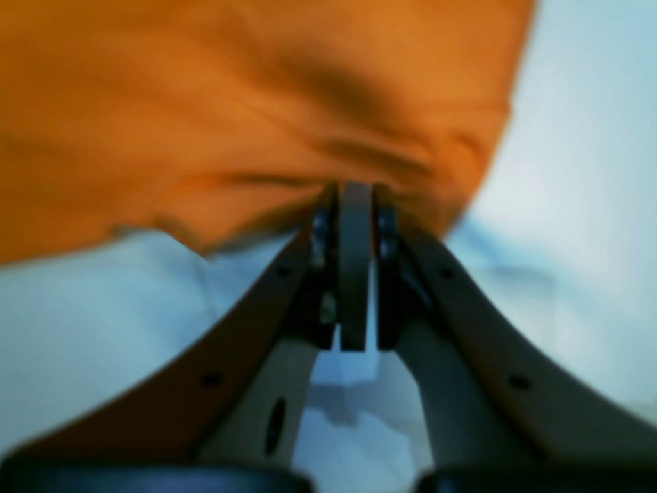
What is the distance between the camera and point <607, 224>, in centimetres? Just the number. 15.3
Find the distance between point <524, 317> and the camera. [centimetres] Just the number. 16.8
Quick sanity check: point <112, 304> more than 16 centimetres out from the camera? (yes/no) Yes.
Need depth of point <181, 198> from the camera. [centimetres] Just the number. 17.9
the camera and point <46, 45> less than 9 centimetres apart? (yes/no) No.
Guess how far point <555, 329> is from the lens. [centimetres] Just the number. 16.5
